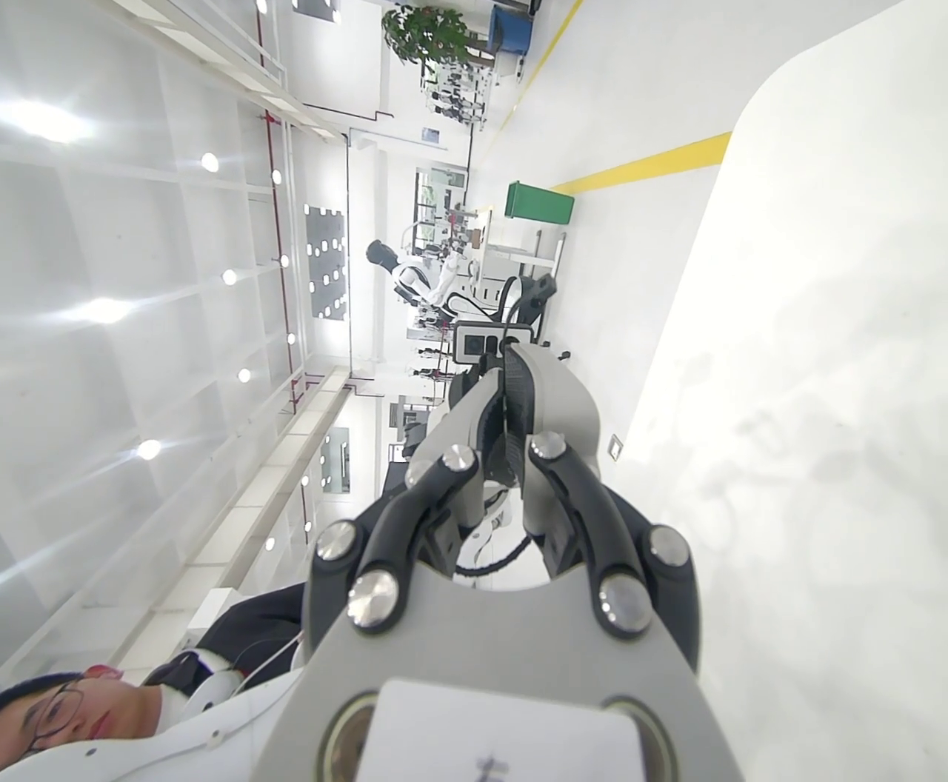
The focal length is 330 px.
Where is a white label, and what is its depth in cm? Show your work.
Location: (429, 732)
Edges: (369, 730), (636, 730)
Span in pixels = 636 - 369 = 267 px
Physical span ≈ 3.5 cm
Distance = focal length · physical span / span in pixels = 330 · 3.5 / 267 = 4.3 cm
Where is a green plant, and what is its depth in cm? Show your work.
Location: (416, 33)
Edges: (384, 34), (472, 34)
Span in pixels = 472 - 384 = 88 px
Physical span ≈ 110.7 cm
Distance = focal length · physical span / span in pixels = 330 · 110.7 / 88 = 415.1 cm
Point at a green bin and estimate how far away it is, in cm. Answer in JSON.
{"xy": [528, 202], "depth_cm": 237.4}
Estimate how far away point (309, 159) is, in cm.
641.8
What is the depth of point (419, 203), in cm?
655.5
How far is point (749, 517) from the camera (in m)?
0.281
